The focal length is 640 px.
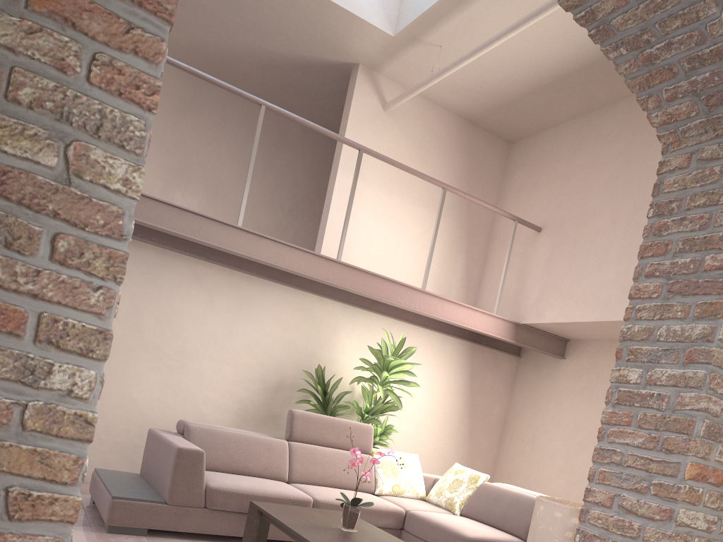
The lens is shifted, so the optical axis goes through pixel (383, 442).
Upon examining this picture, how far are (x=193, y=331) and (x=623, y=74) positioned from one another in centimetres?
415

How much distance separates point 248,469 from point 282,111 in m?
2.77

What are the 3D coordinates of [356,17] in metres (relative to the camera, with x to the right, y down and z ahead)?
(-0.22, -3.55, 5.36)

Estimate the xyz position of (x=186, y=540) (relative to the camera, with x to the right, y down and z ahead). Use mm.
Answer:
(-1260, 631, 4105)

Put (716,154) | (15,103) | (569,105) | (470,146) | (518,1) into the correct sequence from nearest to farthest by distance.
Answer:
(15,103)
(716,154)
(518,1)
(569,105)
(470,146)

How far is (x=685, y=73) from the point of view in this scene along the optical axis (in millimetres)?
2098

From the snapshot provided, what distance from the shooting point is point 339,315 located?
6198mm

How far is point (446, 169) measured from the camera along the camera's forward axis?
263 inches

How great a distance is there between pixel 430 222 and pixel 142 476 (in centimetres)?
391

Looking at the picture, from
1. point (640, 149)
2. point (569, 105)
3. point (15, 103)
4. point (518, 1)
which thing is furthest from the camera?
point (569, 105)

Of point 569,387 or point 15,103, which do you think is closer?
point 15,103

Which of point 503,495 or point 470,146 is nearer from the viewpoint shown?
point 503,495

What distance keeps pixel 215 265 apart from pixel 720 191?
14.2 ft

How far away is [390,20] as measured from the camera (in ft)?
18.0

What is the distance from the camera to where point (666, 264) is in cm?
229

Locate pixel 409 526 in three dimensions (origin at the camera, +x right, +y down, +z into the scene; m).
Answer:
(0.20, 0.64, 4.84)

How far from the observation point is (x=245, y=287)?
18.7 ft

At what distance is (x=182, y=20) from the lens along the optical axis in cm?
596

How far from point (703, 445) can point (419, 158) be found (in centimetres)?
530

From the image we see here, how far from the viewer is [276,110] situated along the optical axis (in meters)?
4.93

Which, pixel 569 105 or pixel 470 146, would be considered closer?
pixel 569 105

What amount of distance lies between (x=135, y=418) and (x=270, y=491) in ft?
5.79

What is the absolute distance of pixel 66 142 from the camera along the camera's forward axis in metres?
1.11
